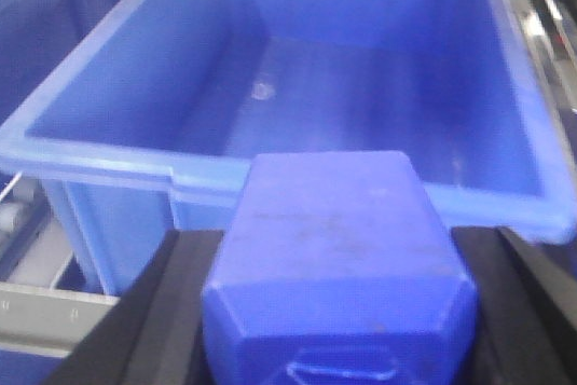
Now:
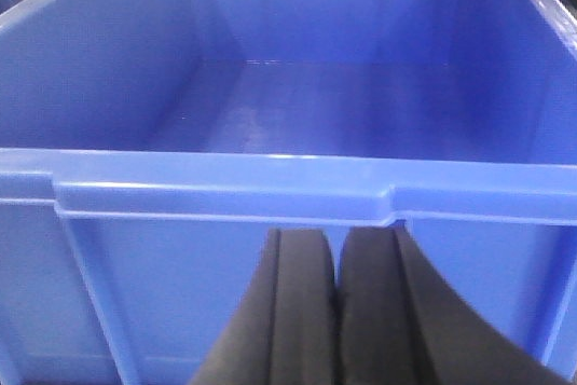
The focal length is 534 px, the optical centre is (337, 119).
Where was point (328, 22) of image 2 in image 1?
[343, 11]
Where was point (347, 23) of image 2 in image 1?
[359, 13]
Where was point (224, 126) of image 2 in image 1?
[251, 100]
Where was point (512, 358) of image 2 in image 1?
on the gripper
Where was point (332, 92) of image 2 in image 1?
[341, 75]
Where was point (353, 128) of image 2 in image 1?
[356, 111]
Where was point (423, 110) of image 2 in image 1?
[415, 98]
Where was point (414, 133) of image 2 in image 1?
[405, 119]
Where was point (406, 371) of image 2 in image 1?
on the gripper
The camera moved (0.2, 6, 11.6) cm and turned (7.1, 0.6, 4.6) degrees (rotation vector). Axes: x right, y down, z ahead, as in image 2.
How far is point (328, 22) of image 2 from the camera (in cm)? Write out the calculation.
In image 1: (343, 11)
Lens distortion: small
With the camera's turn undone = (343, 11) rotated by (-7.1, -0.6, -4.6) degrees = (331, 79)
Parallax in y = 79 − 22 = 57 px
Pixels from centre = 79 − 119 = -40 px
Depth = (focal length × move down − pixels from centre × move ahead) / parallax = (534 × 6 − (-40) × 11.6) / 57 = (3204 − (-464)) / 57 = 3668 / 57 = 64.4 cm
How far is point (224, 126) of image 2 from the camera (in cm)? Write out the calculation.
In image 1: (251, 100)
Lens distortion: small
With the camera's turn undone = (251, 100) rotated by (-7.1, -0.6, -4.6) degrees = (246, 174)
Parallax in y = 174 − 126 = 48 px
Pixels from centre = 174 − 119 = 55 px
Depth = (focal length × move down − pixels from centre × move ahead) / parallax = (534 × 6 − 55 × 11.6) / 48 = (3204 − 638) / 48 = 2566 / 48 = 53.5 cm
